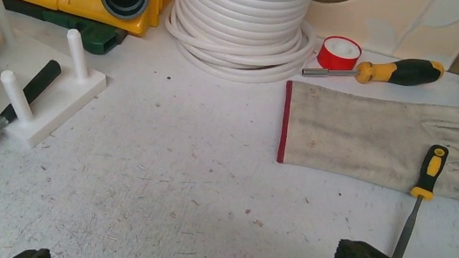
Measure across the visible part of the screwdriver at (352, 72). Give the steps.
Real size ≈ 17.6 cm
Opposite edges: (302, 72), (443, 72)
Apparent size = 443 - 302 = 141 px
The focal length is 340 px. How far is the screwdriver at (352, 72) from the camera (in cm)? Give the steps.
Distance from the camera = focal length · real size / apparent size = 340 · 17.6 / 141 = 42.4 cm
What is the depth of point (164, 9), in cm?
49.3
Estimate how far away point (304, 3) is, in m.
0.384
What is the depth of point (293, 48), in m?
0.433
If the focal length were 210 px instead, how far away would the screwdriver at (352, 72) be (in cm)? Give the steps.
Distance from the camera = focal length · real size / apparent size = 210 · 17.6 / 141 = 26.2 cm
